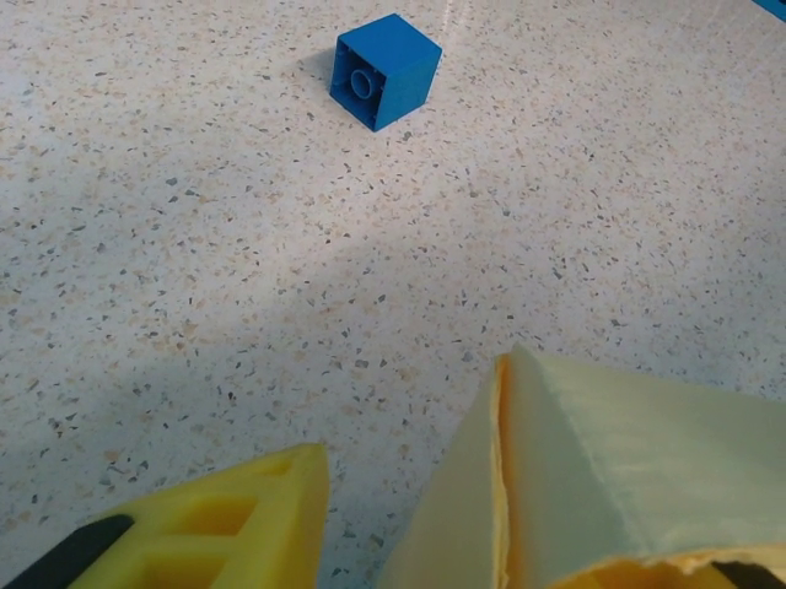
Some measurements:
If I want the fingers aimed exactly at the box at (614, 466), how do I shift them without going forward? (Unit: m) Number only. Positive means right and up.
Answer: [0.03, 0.03]
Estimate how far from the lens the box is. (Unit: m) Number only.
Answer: 0.06
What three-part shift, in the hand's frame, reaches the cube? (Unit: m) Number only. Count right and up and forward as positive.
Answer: [-0.01, 0.07, 0.16]
